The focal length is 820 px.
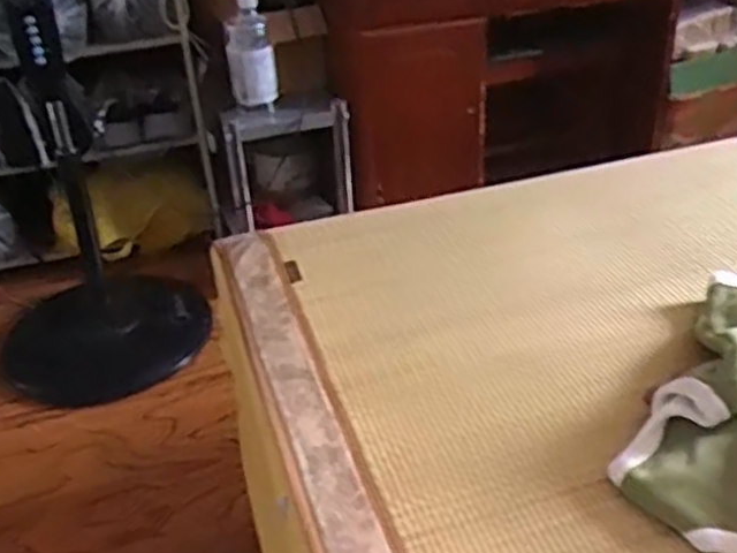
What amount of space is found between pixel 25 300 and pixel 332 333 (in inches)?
41.91

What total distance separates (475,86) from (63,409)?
96.5 cm

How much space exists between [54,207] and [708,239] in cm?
122.7

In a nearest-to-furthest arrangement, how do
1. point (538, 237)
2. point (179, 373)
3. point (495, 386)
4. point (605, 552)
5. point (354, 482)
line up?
1. point (605, 552)
2. point (354, 482)
3. point (495, 386)
4. point (538, 237)
5. point (179, 373)

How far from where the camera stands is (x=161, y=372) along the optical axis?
150.9 cm

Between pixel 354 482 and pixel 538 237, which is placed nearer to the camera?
pixel 354 482

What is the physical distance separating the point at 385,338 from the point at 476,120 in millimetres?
990

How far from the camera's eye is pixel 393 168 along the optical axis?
1.609 metres

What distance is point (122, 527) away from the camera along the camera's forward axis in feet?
3.825

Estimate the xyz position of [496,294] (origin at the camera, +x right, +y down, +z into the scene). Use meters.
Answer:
(0.128, 0.018, 0.815)

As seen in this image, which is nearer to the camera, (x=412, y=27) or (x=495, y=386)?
(x=495, y=386)

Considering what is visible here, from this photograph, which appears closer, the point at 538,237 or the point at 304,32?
the point at 538,237

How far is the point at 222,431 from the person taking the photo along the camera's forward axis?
4.335 ft

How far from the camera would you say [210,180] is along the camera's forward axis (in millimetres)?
1663

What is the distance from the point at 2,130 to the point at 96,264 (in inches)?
11.79

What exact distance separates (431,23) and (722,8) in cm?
64.7

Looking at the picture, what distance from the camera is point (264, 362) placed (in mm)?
730

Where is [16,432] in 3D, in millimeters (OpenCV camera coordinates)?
(-566, 251, 1325)

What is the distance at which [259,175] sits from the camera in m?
1.610

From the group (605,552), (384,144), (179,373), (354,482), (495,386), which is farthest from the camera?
(384,144)

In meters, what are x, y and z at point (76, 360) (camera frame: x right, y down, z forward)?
(-0.523, 0.150, 1.476)

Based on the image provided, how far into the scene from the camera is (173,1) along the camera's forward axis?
1.566 m

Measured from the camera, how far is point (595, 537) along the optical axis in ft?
1.869
